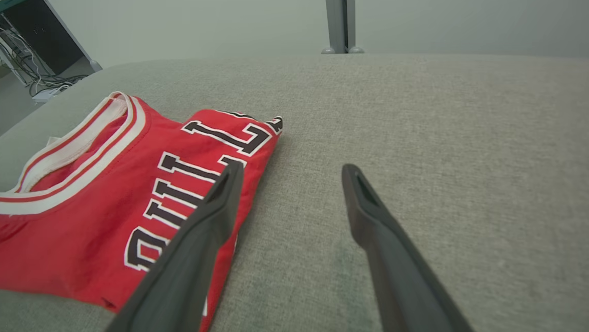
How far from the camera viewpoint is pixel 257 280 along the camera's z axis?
6.08 inches

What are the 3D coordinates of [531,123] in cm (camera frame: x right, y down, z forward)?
(19.0, -3.4, 19.3)

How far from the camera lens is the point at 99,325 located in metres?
0.157

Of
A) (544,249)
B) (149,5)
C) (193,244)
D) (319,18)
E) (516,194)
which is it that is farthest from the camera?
(149,5)

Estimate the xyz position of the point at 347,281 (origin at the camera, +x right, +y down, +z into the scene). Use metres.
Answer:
(0.030, 0.065, 0.144)

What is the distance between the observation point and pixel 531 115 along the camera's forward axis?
199mm

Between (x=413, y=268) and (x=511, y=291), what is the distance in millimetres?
108

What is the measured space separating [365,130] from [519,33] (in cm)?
50.5

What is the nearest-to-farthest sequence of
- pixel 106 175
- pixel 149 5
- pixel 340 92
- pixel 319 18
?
pixel 106 175 < pixel 340 92 < pixel 319 18 < pixel 149 5

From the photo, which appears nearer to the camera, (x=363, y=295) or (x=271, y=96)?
(x=363, y=295)

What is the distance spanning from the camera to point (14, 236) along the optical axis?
176 millimetres

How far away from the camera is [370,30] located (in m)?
0.563

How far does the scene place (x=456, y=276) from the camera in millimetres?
134

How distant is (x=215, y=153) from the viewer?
0.178 meters

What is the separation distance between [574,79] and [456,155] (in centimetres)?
17.6

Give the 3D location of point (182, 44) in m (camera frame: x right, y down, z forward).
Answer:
(-0.353, -0.383, 0.773)

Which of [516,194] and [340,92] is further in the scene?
[340,92]

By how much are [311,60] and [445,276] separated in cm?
30.9

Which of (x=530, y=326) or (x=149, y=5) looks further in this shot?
(x=149, y=5)

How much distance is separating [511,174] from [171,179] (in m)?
0.232

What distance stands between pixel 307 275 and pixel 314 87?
20.6 cm

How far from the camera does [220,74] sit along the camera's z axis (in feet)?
1.182

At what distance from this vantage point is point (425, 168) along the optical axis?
180mm
